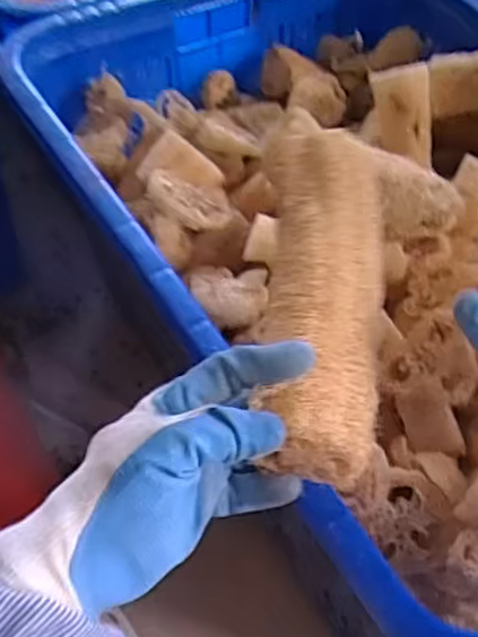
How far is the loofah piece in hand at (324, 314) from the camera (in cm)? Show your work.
Opposite edges: (329, 129), (307, 478)
True size ≈ 20.7 cm
Size in the image = √((329 − 307)² + (478 − 129)²) = 350 px
Focal length ≈ 720 px
Depth = focal length × true size ÷ size in the image = 720 × 20.7 ÷ 350 = 42.6 cm
